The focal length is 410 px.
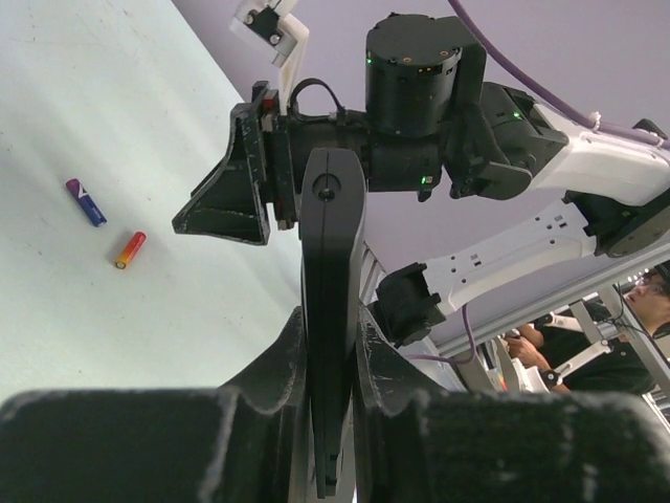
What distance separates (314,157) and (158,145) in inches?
17.17

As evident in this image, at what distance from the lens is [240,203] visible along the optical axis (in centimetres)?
30.9

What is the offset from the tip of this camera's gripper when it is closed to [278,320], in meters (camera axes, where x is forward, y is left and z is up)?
(0.340, 0.070, -0.060)

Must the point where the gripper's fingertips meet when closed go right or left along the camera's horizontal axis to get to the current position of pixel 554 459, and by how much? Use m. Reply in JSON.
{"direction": "right", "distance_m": 0.018}

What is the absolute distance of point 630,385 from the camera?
1289 mm

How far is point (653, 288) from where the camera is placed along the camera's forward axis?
55.63 inches

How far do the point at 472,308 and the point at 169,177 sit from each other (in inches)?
25.49

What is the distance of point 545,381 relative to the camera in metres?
1.322

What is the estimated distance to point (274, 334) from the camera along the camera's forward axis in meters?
0.467

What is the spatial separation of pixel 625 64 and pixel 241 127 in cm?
66.8

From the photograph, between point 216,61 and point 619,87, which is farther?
point 216,61

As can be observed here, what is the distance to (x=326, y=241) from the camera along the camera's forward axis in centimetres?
8.4

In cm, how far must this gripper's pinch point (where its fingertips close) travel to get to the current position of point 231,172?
17.9

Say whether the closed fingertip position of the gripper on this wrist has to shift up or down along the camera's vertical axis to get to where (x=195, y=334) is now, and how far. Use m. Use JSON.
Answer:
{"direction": "down", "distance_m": 0.055}

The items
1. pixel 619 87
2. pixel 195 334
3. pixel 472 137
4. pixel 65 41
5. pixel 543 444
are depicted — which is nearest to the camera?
pixel 543 444

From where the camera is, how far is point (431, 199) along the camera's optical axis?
31.77 inches

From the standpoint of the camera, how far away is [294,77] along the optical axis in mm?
275

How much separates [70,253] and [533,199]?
2.413 ft

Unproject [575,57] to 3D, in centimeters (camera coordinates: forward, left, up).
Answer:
(64.9, -37.9, 31.7)

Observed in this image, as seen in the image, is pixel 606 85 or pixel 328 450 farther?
pixel 606 85

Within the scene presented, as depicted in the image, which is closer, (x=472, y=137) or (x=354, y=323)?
(x=354, y=323)

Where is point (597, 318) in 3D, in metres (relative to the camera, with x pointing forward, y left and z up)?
(0.934, -0.596, -0.146)

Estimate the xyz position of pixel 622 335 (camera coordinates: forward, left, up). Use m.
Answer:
(0.916, -0.642, -0.183)

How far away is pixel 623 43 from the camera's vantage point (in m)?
0.627

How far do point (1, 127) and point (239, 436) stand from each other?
39.2cm

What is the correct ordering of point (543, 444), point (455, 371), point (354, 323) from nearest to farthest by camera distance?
point (543, 444)
point (354, 323)
point (455, 371)

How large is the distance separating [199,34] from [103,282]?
637 mm
